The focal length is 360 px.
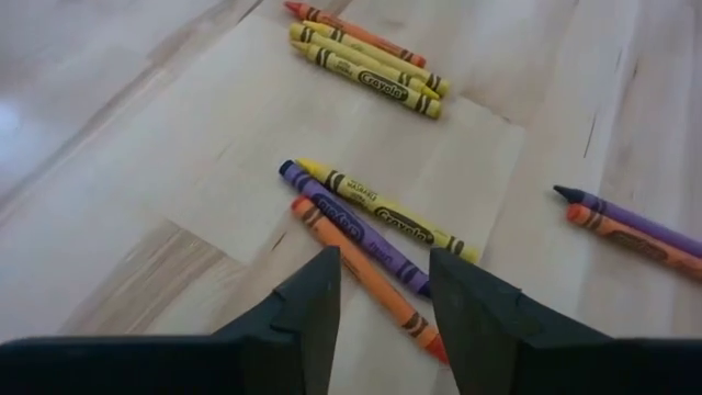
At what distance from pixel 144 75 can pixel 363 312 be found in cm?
15.9

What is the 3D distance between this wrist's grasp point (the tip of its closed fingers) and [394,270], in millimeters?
42

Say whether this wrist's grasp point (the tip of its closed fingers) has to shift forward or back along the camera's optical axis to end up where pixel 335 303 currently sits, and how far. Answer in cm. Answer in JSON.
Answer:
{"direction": "back", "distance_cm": 2.0}

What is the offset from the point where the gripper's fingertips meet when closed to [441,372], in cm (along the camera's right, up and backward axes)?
(2.4, -4.8, -2.8)

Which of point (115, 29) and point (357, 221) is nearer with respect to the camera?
point (357, 221)

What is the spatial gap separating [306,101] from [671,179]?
0.683 feet

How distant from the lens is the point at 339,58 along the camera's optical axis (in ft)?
0.637

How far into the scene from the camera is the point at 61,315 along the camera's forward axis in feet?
0.424

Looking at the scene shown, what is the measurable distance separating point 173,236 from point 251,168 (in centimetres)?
4.4

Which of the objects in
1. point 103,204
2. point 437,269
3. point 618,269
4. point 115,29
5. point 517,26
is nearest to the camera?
point 437,269

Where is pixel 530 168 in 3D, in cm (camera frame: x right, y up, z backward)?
(9.3, 1.7, -18.7)

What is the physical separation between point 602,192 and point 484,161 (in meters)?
0.066

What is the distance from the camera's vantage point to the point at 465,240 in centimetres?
16.4

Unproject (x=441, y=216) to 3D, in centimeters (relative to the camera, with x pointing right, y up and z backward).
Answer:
(4.1, -0.7, -16.8)

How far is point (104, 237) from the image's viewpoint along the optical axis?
0.143 metres

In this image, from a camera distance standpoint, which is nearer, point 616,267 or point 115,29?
point 616,267

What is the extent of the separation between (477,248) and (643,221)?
88 mm

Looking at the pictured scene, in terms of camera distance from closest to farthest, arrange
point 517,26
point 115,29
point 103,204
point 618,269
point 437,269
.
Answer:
point 437,269 < point 103,204 < point 618,269 < point 115,29 < point 517,26

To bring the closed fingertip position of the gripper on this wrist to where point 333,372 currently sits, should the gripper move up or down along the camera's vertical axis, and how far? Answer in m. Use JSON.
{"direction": "down", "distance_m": 0.046}

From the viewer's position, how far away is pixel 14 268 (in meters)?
0.134

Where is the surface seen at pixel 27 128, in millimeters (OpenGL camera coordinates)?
(-147, 32, -158)

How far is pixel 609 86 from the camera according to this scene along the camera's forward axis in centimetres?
22.5

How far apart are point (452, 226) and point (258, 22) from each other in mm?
160

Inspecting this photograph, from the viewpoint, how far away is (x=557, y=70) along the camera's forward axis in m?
0.225

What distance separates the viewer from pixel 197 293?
139 mm

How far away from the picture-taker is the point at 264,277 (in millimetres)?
145
